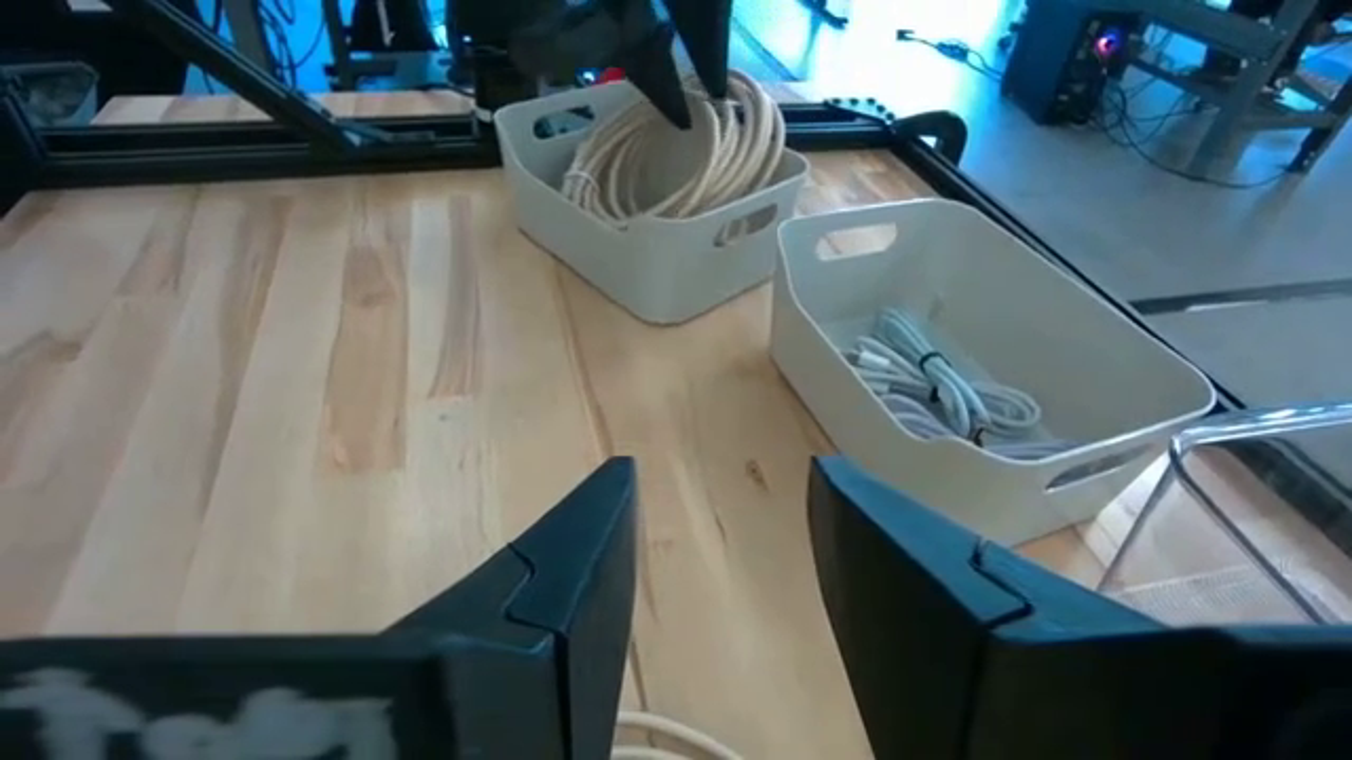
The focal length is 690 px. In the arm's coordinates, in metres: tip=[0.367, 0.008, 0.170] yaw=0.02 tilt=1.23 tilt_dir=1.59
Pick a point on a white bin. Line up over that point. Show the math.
White bin: at (1025, 328)
Where the gripper would land: below the picture
Offset right in the picture ≈ 0.193 m
Offset up in the picture ≈ 0.246 m
Picture right, in the arm's axes = (cos(yaw), sin(yaw)) = (cos(0.02), sin(0.02)) = (1.000, 0.020)
Picture up, in the arm's axes = (-sin(yaw), cos(yaw)) = (-0.020, 1.000)
Move = offset right · picture right + offset up · picture up = 0.193 · (1.000, 0.020) + 0.246 · (-0.020, 1.000) = (0.188, 0.250) m
Target = tip + move = (0.367, 0.008) + (0.188, 0.250) = (0.555, 0.258) m
Distance to move = √(0.188² + 0.250²) = 0.313 m
Already lined up (within 0.02 m)? 0.313 ≥ 0.02, so no
